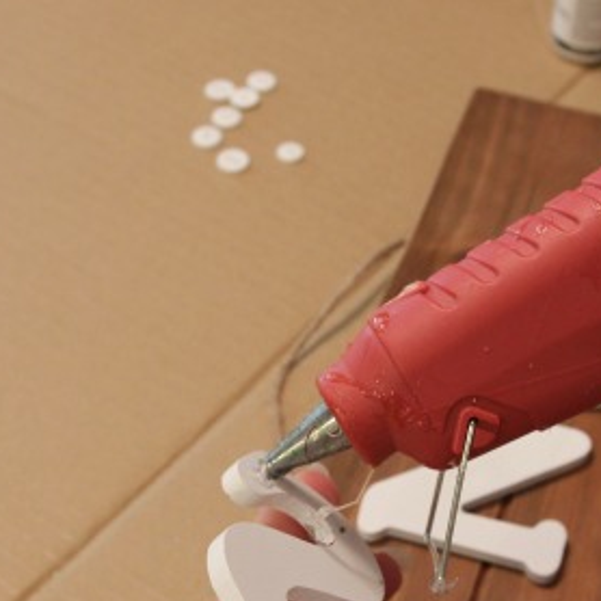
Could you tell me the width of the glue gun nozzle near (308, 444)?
1.0 centimeters.
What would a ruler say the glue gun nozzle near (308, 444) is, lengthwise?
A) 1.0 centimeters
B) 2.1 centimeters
B
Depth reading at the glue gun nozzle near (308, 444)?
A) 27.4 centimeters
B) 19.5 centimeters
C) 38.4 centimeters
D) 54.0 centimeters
C
